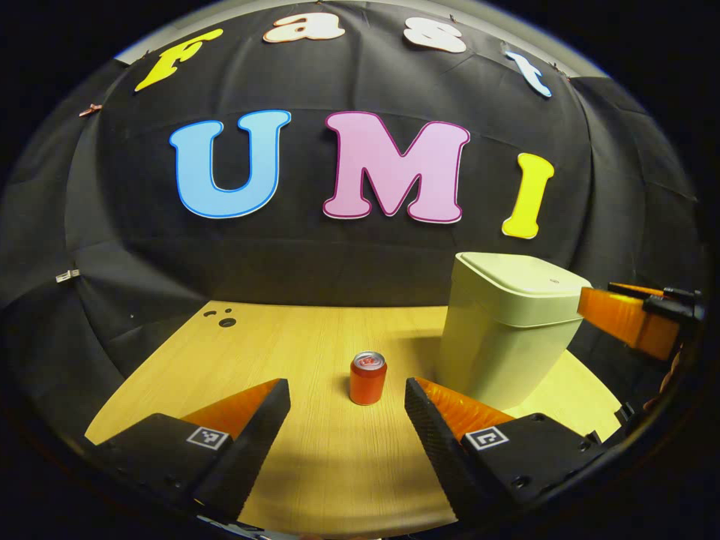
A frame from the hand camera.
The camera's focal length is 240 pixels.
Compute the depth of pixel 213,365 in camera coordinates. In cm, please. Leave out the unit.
41.9
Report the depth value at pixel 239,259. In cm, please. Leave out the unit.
63.1
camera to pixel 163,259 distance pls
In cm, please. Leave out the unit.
58.4
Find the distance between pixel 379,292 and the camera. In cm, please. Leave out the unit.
71.3
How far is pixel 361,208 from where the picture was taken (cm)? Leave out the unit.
58.0
